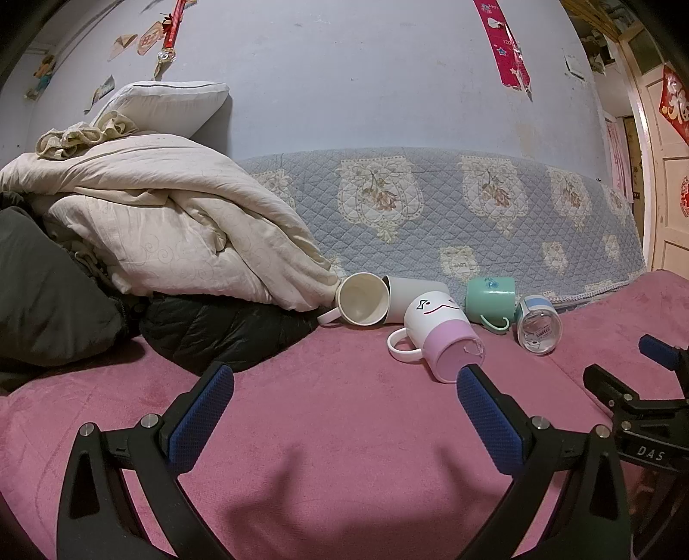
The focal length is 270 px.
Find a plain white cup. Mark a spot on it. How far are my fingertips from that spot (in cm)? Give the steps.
Where the fingertips would meet: pixel (342, 356), depth ≈ 13.1 cm
Plain white cup: pixel (362, 296), depth ≈ 41.3 cm
Ahead = object depth - fingertip depth = 41.3 - 13.1 = 28.2 cm
Right of the fingertips ≈ 3.1 cm
Down from the fingertips ≈ -2.0 cm
Straight-line distance = √(ahead² + right² + down²) = √(28.2² + 3.1² + (-2.0)²) = 28.4 cm
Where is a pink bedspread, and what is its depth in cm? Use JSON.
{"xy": [338, 449], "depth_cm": 17.6}
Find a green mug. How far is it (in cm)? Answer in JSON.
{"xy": [489, 304], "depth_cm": 39.4}
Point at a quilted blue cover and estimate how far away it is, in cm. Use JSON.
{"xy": [451, 216], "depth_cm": 54.5}
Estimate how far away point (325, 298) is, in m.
0.410
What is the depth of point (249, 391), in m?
0.246
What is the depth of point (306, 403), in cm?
23.3
